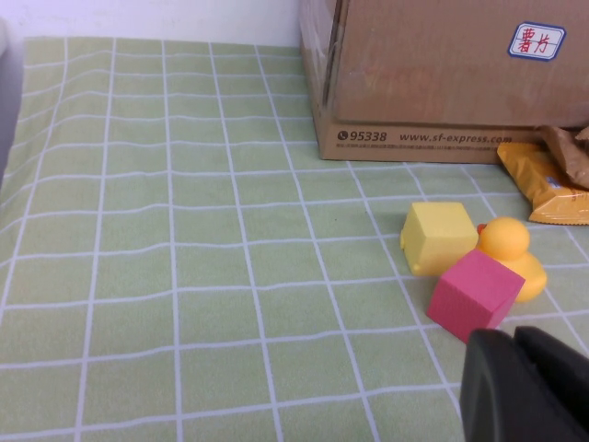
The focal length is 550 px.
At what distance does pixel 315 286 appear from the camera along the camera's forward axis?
37.0cm

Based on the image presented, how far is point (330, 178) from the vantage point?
1.537ft

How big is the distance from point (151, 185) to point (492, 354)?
0.37 metres

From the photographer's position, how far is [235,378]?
0.31 m

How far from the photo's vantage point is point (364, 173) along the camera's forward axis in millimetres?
478

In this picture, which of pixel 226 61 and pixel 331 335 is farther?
pixel 226 61

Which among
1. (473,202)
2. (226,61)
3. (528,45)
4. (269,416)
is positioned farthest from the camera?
(226,61)

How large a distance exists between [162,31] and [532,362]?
0.62 meters

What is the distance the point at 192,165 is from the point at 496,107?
9.97 inches

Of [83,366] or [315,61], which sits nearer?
[83,366]

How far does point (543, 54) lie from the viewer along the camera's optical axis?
423mm

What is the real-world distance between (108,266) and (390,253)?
0.642ft

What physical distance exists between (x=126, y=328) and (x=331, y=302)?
128 mm

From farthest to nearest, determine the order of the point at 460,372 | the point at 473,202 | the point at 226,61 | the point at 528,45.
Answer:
the point at 226,61 > the point at 473,202 > the point at 528,45 > the point at 460,372

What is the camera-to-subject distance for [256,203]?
43.1 centimetres

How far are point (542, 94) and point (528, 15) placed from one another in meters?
0.07

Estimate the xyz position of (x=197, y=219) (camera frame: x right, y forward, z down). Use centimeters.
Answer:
(-7.0, 41.0, -0.7)

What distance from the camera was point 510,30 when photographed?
16.00 inches

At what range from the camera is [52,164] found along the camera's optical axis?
0.44 meters

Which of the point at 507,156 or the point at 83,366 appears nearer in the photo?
the point at 83,366

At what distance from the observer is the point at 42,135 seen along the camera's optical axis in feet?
1.61

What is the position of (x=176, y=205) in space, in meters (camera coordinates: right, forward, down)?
(-0.087, 0.419, -0.017)

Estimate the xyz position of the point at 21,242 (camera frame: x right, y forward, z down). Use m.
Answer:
(-0.181, 0.375, 0.009)
